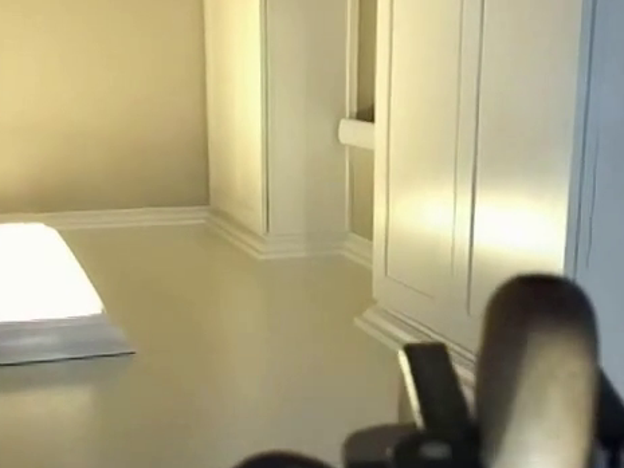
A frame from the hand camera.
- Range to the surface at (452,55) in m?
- 2.06m
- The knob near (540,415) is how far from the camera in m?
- 0.13m
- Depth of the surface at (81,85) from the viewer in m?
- 3.66m
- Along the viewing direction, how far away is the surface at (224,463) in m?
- 1.68m
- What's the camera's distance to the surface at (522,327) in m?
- 0.14m
